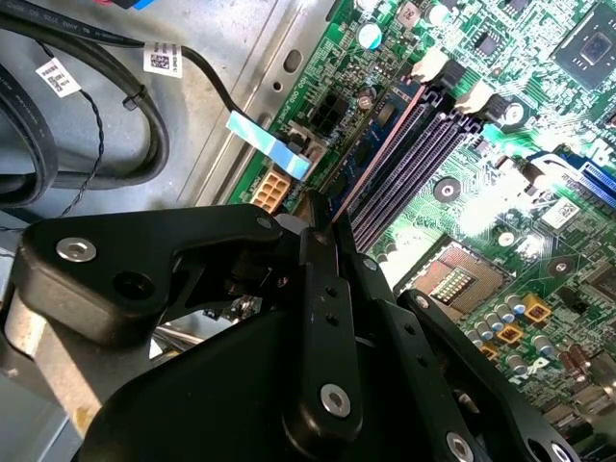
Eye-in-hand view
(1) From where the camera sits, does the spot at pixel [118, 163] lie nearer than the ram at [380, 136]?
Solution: no
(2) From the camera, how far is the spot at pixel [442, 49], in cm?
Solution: 14.0 centimetres
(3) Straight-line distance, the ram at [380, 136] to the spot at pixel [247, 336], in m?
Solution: 0.102 metres
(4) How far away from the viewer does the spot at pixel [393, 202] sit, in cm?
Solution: 16.6 centimetres
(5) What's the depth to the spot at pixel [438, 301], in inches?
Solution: 7.7 inches
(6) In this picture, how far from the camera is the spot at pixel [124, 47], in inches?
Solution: 5.6 inches
